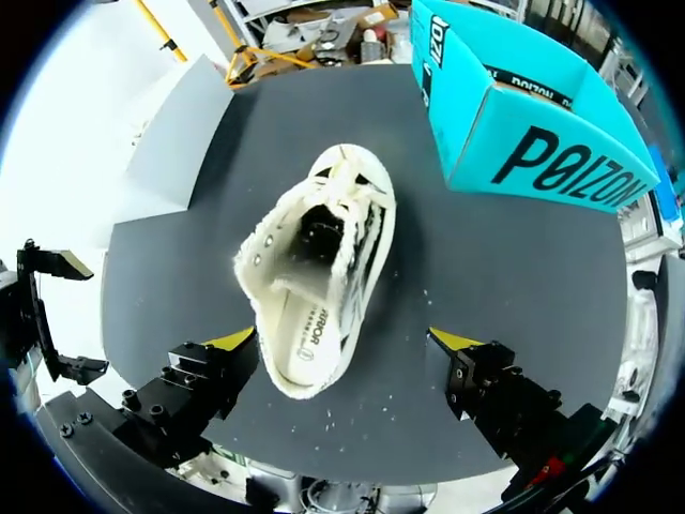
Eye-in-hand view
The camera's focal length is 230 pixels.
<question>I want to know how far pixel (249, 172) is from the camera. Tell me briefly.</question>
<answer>It's roughly 297 millimetres from the lens.</answer>
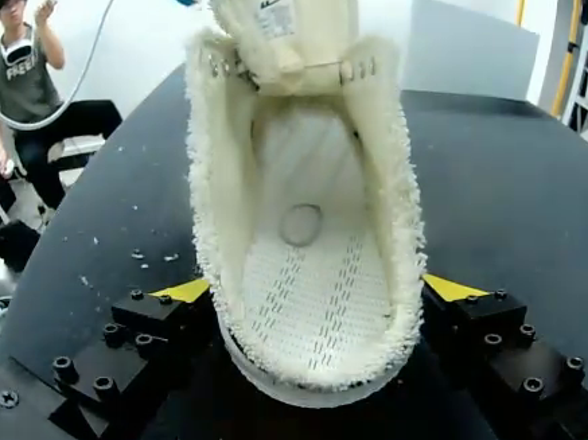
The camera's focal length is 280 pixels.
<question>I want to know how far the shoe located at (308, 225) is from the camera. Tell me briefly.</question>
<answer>It's roughly 140 millimetres from the lens.</answer>
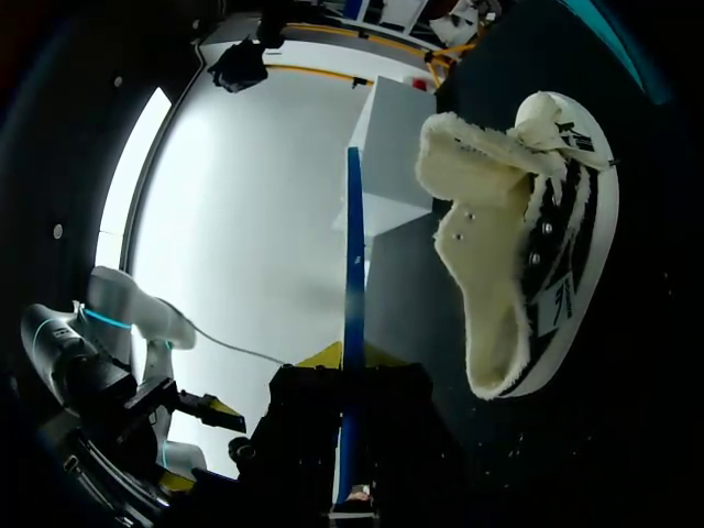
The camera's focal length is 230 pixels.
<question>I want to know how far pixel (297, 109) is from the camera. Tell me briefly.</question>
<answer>It's roughly 1517 millimetres from the lens.</answer>
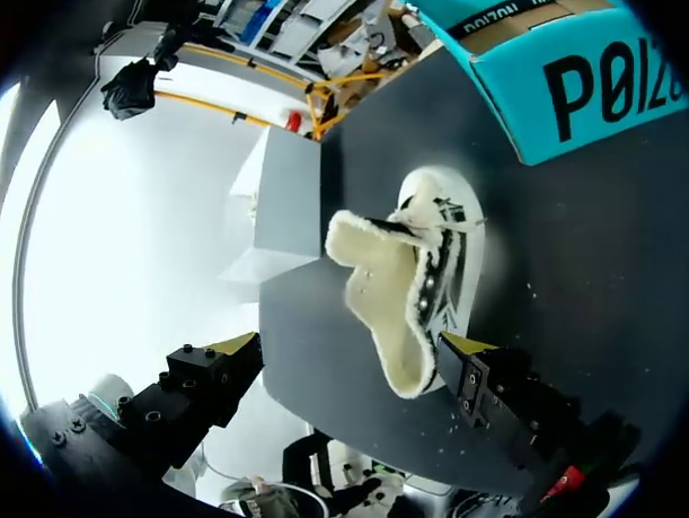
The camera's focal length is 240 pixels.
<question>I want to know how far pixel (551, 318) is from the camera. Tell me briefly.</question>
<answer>It's roughly 155 millimetres from the lens.</answer>
